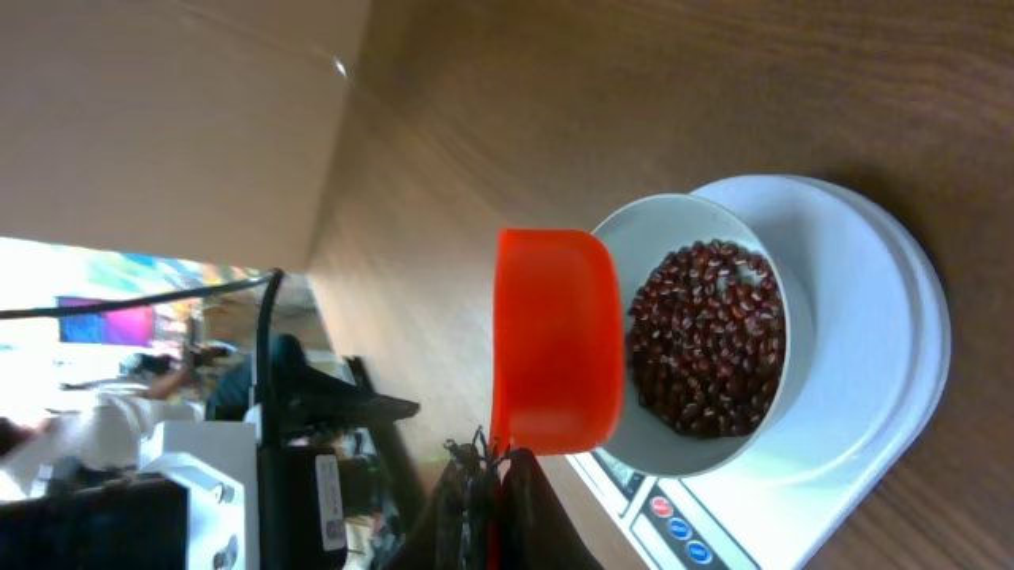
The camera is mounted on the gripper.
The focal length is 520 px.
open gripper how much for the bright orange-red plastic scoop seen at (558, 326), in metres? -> 0.029 m
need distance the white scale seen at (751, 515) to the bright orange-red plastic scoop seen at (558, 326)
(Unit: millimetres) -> 192 mm
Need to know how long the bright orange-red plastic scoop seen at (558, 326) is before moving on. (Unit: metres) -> 0.053 m
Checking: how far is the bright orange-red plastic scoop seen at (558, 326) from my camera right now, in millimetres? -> 116 mm
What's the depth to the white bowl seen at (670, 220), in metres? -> 0.243 m
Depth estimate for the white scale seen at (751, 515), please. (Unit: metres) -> 0.241 m
